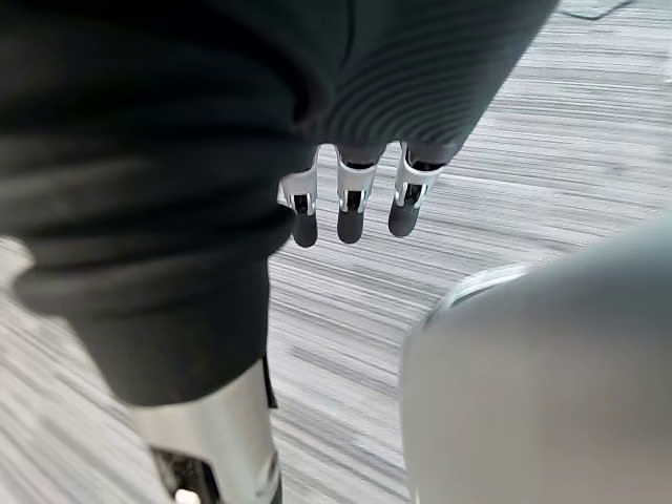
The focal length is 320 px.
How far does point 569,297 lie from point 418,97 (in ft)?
0.319

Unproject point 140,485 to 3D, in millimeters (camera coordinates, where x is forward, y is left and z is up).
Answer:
(654, 386, -452)

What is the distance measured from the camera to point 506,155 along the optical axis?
529 mm

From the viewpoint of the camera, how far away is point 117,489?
67.4cm

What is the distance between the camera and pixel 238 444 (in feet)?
0.209

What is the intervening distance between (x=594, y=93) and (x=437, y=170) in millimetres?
571

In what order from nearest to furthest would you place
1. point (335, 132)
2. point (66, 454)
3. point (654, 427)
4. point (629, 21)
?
point (335, 132) < point (654, 427) < point (629, 21) < point (66, 454)

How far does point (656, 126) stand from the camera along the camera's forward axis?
0.454m

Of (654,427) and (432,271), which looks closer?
(654,427)

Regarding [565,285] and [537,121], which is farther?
[537,121]

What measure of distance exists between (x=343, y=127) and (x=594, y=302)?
0.108 metres

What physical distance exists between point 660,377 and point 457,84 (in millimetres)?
142

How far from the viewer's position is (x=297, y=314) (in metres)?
0.610

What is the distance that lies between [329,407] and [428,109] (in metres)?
0.545

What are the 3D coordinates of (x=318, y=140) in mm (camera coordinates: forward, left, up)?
(74, 2, 30)

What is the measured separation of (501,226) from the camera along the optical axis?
51.1 centimetres

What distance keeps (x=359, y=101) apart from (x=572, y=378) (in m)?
0.151

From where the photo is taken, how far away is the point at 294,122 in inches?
2.30

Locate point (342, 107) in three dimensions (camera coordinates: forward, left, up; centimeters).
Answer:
(6.9, -0.3, 3.5)

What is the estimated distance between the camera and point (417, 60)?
0.200 feet

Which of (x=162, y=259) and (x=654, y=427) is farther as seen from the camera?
(x=654, y=427)

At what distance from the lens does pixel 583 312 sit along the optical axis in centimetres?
11.3

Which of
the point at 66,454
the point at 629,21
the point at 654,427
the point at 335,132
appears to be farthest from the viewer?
the point at 66,454
